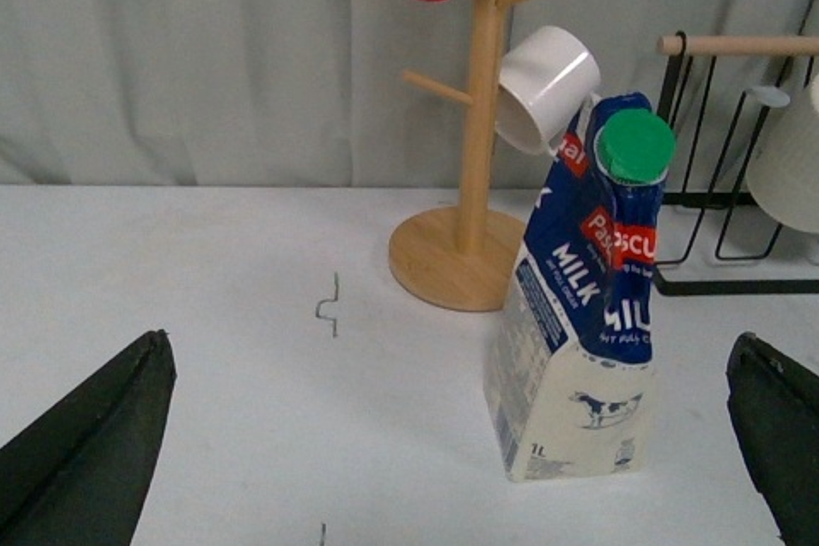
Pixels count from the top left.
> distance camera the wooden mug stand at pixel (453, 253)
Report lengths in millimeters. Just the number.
531
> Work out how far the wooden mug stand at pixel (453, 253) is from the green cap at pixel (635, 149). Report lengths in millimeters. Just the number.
262
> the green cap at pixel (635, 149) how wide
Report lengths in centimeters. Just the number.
3.1
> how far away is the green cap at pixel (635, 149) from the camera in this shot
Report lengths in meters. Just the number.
0.281
